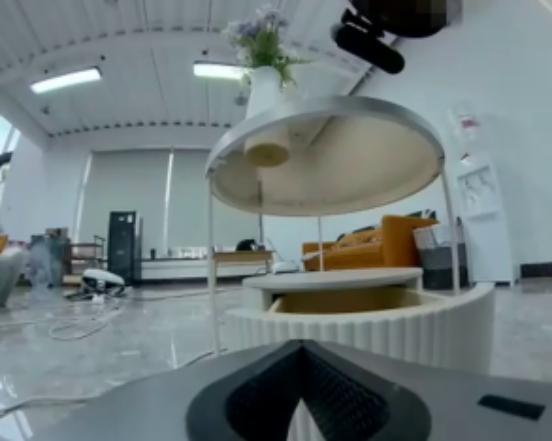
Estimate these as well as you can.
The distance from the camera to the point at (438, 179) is 142.1 centimeters.
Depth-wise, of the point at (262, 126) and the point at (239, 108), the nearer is the point at (262, 126).
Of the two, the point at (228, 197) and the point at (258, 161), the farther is the point at (228, 197).
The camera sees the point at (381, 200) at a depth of 54.4 centimeters.
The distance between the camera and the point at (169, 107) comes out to 296.3 centimeters.
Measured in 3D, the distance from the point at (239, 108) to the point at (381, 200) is 335.9 centimeters.
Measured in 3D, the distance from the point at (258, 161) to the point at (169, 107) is 355.7 centimeters.
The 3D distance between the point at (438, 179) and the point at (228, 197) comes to 181.2 centimeters.
